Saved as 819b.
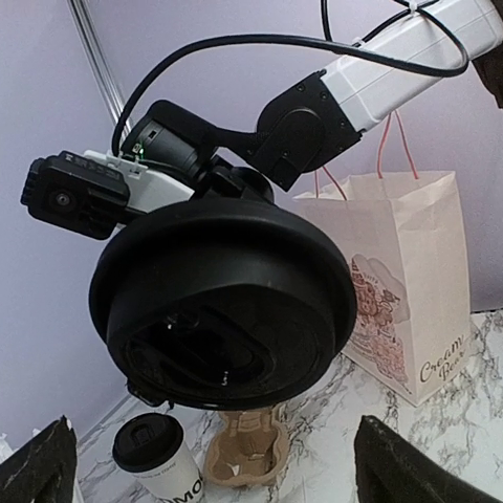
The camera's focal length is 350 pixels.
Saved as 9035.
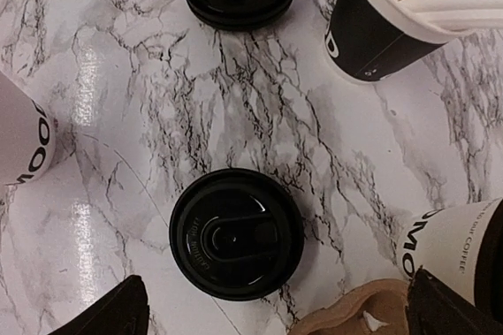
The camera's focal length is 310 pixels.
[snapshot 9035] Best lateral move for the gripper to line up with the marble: left.
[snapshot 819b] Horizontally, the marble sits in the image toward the right.
